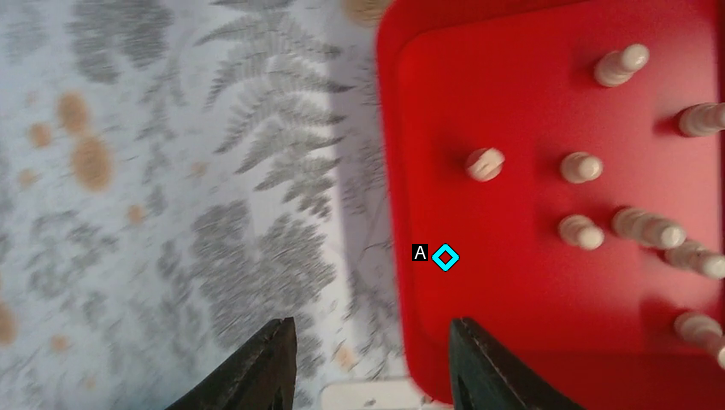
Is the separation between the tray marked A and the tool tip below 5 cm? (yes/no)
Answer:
No.
